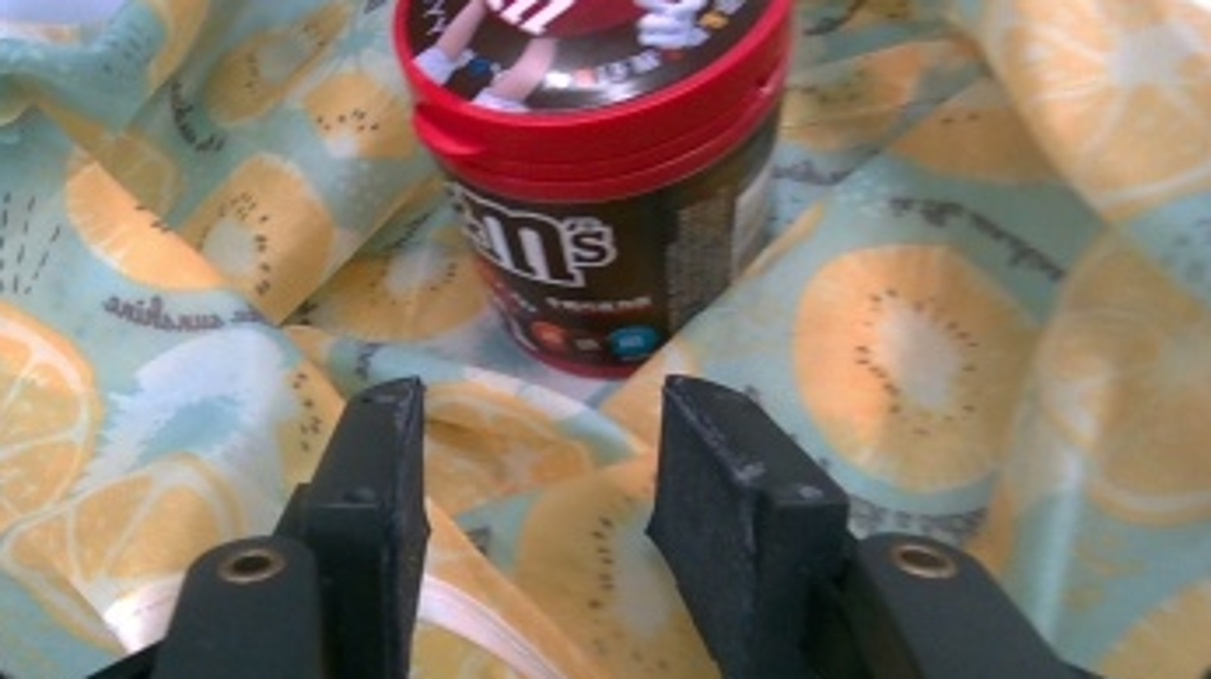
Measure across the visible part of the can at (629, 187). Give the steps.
True span ≈ 5.6 cm
Edges: (449, 187), (768, 187)
Span in the image = 768 - 449 = 319 px
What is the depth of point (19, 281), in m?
0.149
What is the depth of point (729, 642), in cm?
8.3
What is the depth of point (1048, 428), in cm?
11.2
